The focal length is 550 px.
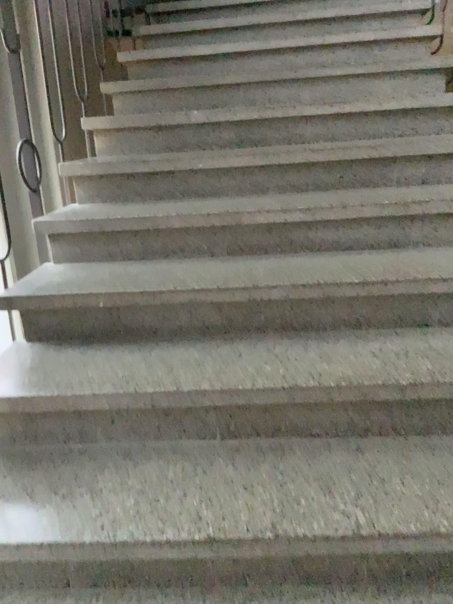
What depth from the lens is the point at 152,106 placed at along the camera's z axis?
99.1 inches

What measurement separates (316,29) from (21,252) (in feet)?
6.05

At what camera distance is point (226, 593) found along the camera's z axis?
3.70 ft

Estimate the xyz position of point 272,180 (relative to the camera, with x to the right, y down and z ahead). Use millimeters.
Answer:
(180, -471, 2125)

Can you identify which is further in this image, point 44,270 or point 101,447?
point 44,270

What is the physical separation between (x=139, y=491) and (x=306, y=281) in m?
0.74

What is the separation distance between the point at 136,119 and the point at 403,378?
64.4 inches

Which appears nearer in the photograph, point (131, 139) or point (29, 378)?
point (29, 378)

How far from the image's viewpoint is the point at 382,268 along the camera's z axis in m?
1.62

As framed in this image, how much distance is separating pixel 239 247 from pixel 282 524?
98 cm

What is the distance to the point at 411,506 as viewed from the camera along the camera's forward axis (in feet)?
3.61

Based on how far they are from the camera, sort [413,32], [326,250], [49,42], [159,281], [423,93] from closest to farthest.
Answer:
[159,281] → [326,250] → [423,93] → [413,32] → [49,42]

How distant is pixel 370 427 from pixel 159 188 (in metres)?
1.24

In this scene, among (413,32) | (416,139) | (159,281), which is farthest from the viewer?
(413,32)

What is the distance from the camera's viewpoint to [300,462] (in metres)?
1.29

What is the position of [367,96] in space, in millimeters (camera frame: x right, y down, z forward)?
(606, -883, 2343)

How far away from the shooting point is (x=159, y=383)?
1.38m

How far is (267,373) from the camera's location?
1390mm

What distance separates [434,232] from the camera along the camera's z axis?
5.86 feet

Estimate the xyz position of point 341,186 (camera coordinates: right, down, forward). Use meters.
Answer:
(0.43, -0.44, 2.06)

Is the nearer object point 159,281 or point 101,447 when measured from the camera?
point 101,447

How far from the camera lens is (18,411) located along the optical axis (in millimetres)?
1399

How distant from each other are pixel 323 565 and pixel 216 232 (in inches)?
42.3
